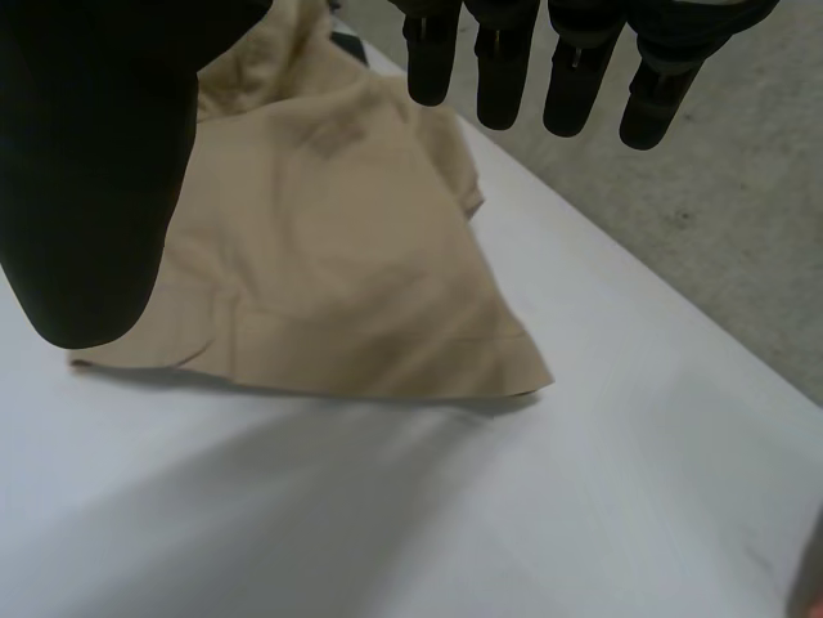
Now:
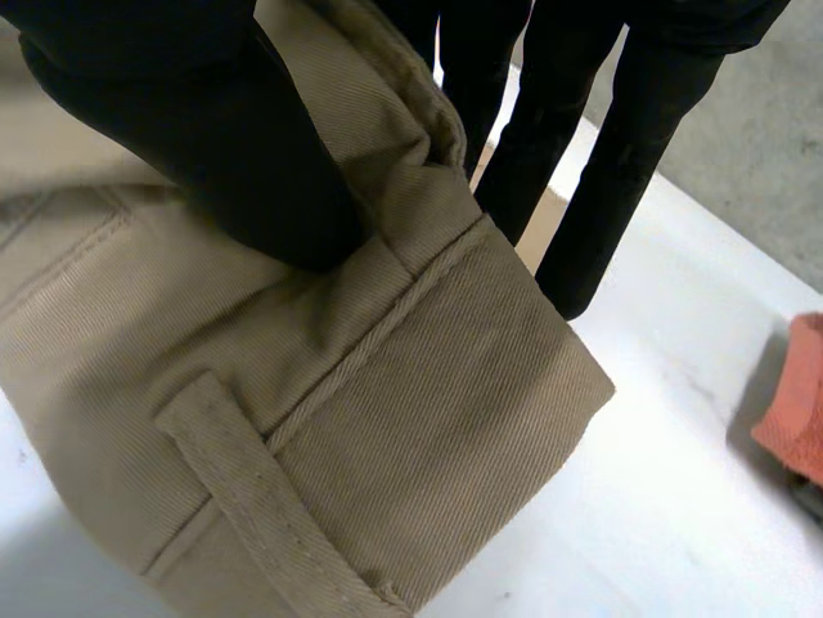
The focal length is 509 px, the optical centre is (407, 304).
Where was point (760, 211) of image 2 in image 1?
[810, 363]
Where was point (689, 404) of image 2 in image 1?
[746, 572]
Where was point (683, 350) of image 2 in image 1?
[738, 513]
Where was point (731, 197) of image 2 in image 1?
[779, 347]
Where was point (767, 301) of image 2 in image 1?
[819, 460]
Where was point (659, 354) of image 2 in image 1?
[715, 516]
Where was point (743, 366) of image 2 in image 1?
[798, 533]
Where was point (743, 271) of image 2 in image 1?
[794, 425]
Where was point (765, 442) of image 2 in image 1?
out of view
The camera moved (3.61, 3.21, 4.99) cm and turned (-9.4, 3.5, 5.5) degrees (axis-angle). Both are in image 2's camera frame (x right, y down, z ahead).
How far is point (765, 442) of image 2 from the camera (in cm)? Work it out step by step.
Match in image 1: out of view, so can't triangulate
Estimated depth ≈ 23.9 cm
